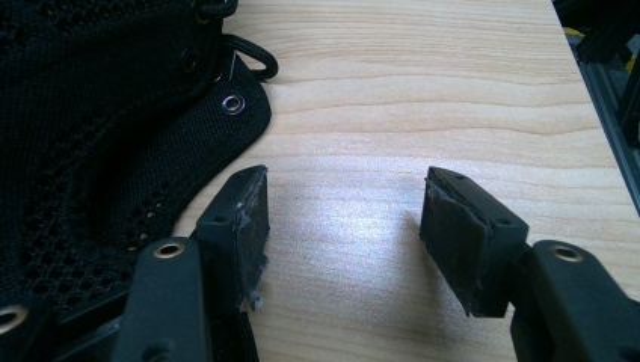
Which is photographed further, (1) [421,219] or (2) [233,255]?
(1) [421,219]

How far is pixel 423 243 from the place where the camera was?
0.11 meters

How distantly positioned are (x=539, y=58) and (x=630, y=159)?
0.71 meters

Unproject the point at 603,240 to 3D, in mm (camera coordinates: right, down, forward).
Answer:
(98, 21, 113)

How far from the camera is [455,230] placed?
0.258ft

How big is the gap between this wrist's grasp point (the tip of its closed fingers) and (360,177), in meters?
0.02

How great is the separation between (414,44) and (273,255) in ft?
0.39

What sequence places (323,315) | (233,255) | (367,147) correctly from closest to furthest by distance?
(233,255)
(323,315)
(367,147)

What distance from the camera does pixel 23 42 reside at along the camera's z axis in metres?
0.07

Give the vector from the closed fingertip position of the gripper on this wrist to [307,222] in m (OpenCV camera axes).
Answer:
(-0.013, 0.008, 0.005)

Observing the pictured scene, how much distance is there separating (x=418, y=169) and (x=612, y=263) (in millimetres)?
70

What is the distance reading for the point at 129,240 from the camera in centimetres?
10.7

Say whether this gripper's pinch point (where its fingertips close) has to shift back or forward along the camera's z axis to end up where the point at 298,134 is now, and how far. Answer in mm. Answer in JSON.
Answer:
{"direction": "forward", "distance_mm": 21}

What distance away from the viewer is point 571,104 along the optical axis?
0.14 meters

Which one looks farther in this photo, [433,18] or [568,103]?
[433,18]

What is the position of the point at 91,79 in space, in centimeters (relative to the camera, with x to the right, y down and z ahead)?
(-6.2, -2.7, 8.8)

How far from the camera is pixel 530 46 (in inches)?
6.15

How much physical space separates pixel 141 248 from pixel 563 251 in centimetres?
11.5

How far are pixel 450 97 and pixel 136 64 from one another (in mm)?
121

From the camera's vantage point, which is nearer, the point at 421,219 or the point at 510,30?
the point at 421,219

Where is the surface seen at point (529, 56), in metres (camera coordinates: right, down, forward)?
(0.099, -0.058, 0.153)

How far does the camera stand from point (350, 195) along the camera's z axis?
4.80 inches

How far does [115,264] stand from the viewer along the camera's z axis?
92 millimetres

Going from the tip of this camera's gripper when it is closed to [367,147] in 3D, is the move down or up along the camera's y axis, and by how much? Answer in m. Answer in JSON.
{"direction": "up", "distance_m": 0.020}

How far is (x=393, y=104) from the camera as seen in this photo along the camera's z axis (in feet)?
0.46

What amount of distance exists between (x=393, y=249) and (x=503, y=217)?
0.162 ft

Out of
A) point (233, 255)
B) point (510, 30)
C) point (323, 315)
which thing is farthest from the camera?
point (510, 30)
